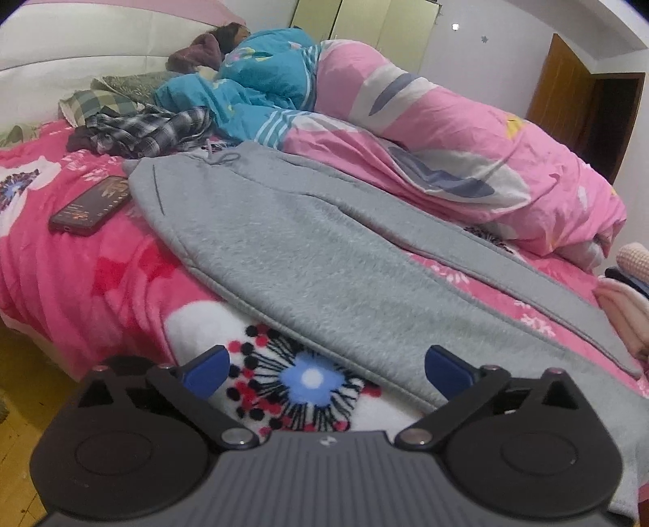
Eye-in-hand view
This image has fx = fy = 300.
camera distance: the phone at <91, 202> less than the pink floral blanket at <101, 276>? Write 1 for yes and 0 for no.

0

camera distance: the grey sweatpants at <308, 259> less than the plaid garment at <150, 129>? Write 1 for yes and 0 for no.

1

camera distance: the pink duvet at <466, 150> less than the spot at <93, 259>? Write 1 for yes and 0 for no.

0

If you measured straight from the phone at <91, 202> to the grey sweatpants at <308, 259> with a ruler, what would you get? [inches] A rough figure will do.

roughly 12 inches

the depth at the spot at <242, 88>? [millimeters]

Somewhere near 789 millimeters.

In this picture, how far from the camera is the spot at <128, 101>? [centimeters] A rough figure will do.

62 centimeters or so.

